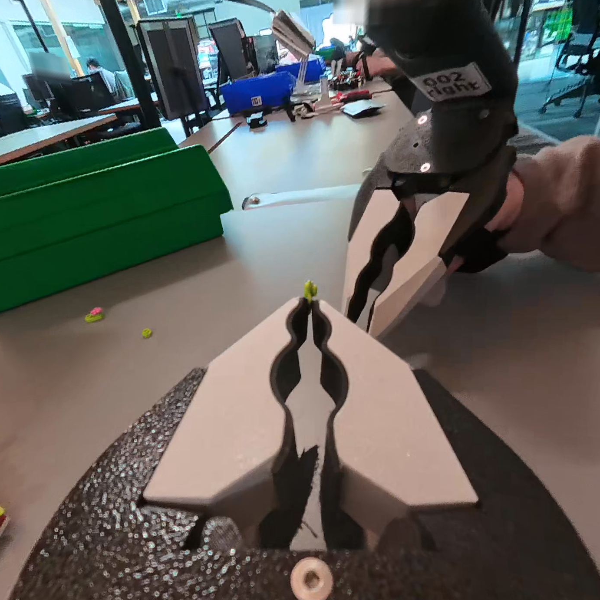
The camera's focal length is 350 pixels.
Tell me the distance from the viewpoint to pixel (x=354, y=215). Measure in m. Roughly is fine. 0.25 m
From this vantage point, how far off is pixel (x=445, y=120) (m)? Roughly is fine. 0.23 m
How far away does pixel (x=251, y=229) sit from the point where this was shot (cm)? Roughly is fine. 45 cm
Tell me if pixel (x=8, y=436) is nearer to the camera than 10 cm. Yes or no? no
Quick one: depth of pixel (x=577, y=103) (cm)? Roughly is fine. 380 cm
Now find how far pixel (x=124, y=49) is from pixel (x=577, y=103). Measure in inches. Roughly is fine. 175 in
